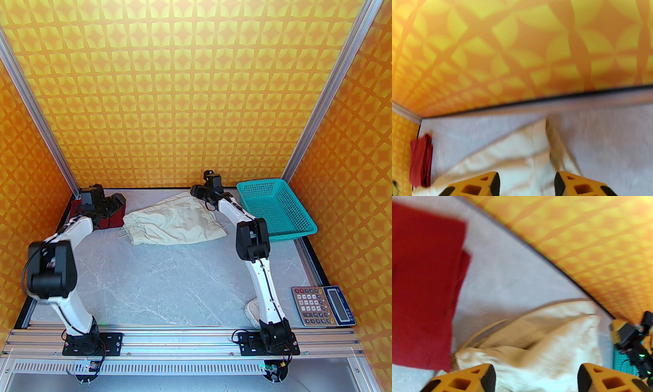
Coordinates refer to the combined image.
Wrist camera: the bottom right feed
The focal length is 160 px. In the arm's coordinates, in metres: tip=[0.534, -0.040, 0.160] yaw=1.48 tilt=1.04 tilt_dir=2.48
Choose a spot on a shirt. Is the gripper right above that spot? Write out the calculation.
Shirt: at (419, 294)
Going straight down, the gripper lands at: (458, 350)
Gap right in the picture ≈ -0.057 m
Gap up in the picture ≈ 0.059 m
Picture right, in the arm's axes = (cos(yaw), sin(yaw)) = (cos(1.48), sin(1.48)) = (0.091, 0.996)
Picture up, in the arm's axes = (-sin(yaw), cos(yaw)) = (-0.996, 0.091)
Move = gap right * picture right + gap up * picture up = -0.057 * (0.091, 0.996) + 0.059 * (-0.996, 0.091) = (-0.064, -0.051) m
Goal = tip + move = (0.534, -0.040) + (-0.064, -0.051) = (0.470, -0.091) m
Distance to move = sqrt((-0.064)^2 + (-0.051)^2) = 0.082 m
Lined up (within 0.02 m)? 0.082 >= 0.02, so no
